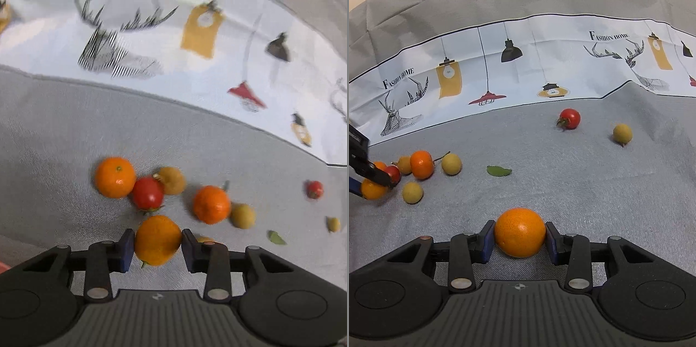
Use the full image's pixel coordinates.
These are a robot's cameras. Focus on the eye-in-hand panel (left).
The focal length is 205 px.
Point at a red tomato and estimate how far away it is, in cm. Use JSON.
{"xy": [148, 193], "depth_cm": 19.3}
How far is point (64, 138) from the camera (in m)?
0.203
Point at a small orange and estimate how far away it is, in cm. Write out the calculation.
Pixel: (158, 239)
Edge pixels: (140, 259), (173, 221)
Size in pixels = sqrt((173 - 140)**2 + (259 - 221)**2) = 50 px
True size ~ 3.6 cm
Distance from the camera = focal length * true size / size in pixels = 205 * 3.6 / 50 = 14.8 cm
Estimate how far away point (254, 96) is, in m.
0.315
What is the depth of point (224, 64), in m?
0.312
